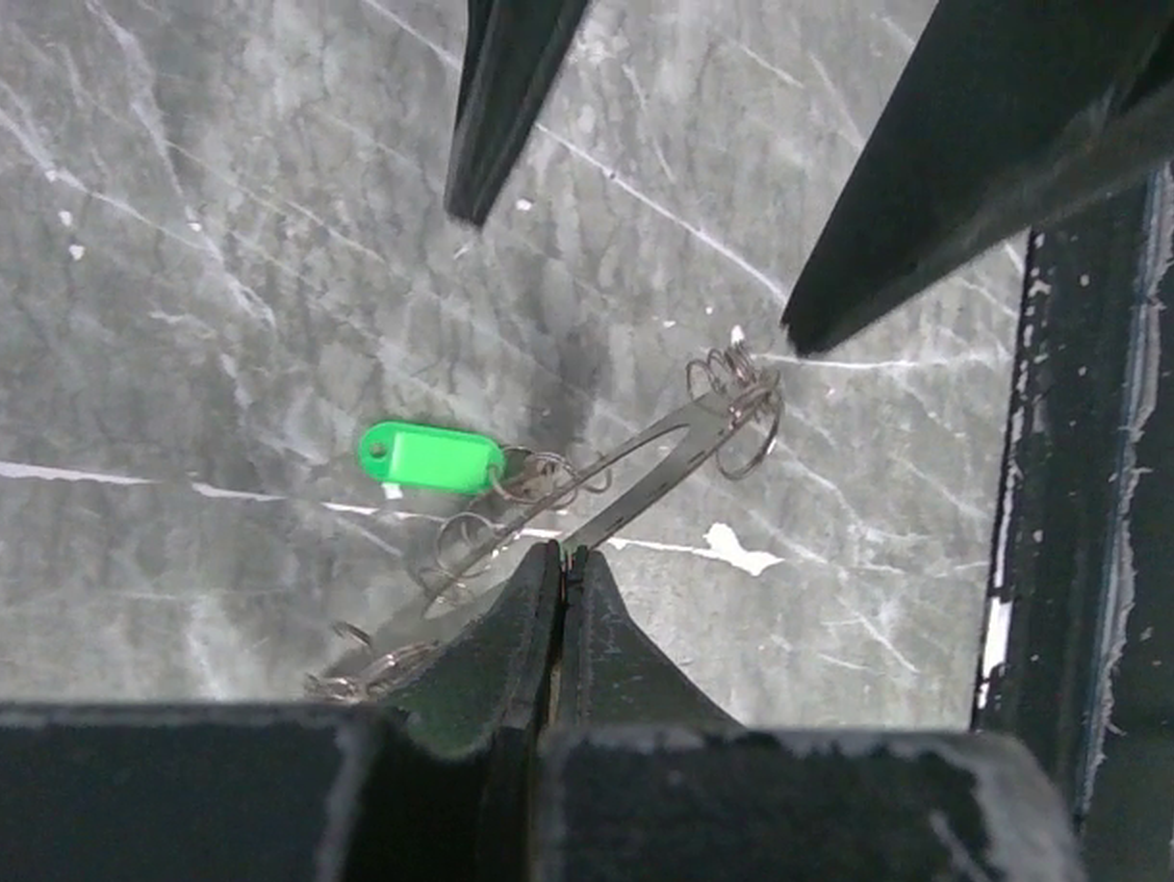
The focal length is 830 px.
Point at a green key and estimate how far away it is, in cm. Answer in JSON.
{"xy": [424, 457], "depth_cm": 28.3}
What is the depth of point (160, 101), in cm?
26.4
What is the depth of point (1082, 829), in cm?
37.0
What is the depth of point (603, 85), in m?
0.308
